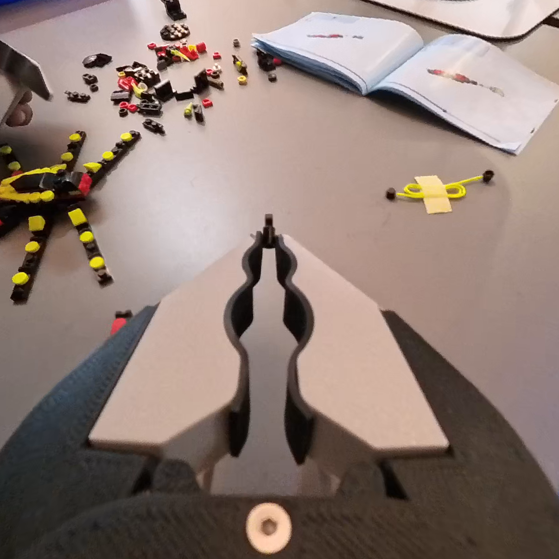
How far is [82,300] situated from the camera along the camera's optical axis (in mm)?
219

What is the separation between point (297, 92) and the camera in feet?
1.073

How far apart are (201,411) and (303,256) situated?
61mm

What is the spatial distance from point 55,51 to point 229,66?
0.200 meters

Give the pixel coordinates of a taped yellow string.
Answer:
(438, 193)

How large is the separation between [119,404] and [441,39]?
39.7 centimetres

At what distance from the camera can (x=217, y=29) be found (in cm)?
40.1

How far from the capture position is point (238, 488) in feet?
0.537

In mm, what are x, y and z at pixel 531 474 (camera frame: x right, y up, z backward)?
(40, -31, -62)

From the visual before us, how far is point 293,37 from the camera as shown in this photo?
1.169 feet

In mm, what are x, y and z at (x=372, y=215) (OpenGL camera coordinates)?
(60, 42, -245)

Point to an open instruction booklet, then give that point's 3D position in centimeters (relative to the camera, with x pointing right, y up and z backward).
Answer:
(428, 70), at (12.1, 17.2, -30.5)

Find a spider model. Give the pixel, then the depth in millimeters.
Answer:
(33, 186), 241 millimeters

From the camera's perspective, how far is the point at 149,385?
2.91 inches

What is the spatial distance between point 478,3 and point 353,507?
51.2 centimetres

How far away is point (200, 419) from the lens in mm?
68

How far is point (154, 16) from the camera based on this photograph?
16.76 inches

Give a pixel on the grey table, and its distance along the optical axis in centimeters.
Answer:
(259, 161), 27.9 centimeters
